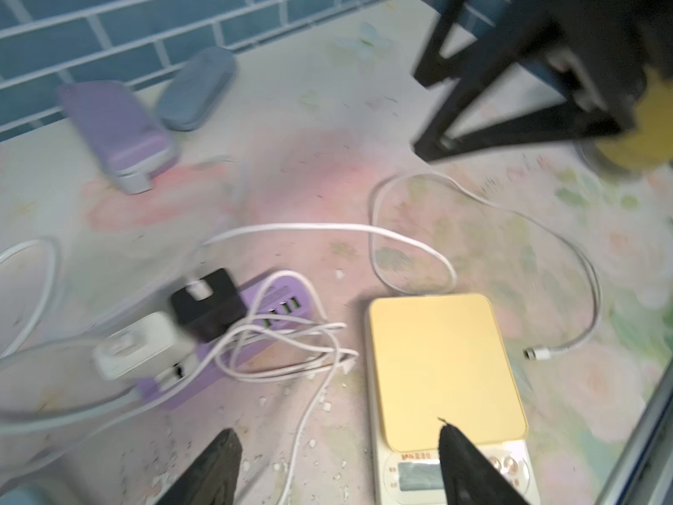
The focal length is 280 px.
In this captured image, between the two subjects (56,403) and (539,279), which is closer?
(56,403)

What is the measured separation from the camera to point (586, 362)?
0.30 meters

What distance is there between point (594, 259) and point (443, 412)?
299mm

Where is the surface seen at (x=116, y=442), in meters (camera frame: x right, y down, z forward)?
(-0.183, 0.147, 0.227)

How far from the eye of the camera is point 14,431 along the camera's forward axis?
225 mm

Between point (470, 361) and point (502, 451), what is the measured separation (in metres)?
0.07

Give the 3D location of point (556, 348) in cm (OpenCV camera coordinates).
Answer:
(24.1, 9.8, 30.2)

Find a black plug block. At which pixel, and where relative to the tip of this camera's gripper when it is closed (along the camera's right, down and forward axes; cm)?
(205,301), offset (-9.7, -2.2, 11.5)

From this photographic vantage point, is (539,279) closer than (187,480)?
No

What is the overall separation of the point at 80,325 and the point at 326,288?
23.7cm

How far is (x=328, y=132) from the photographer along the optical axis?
1.361 feet

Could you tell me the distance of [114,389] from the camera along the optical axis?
9.64 inches

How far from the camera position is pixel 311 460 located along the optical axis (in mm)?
234

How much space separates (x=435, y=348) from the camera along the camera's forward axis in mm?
254

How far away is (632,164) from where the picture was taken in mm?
389

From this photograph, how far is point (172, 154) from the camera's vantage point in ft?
1.14

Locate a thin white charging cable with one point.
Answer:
(314, 226)

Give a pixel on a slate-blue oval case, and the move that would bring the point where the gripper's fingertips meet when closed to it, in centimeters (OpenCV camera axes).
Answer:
(197, 89), offset (-18.6, -25.7, 29.8)

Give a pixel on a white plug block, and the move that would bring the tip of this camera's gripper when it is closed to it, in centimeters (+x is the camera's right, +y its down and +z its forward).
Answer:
[136, 346], offset (-13.1, 0.1, 9.1)

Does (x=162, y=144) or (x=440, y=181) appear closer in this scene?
(x=162, y=144)

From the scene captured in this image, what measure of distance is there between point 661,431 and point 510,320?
0.17m
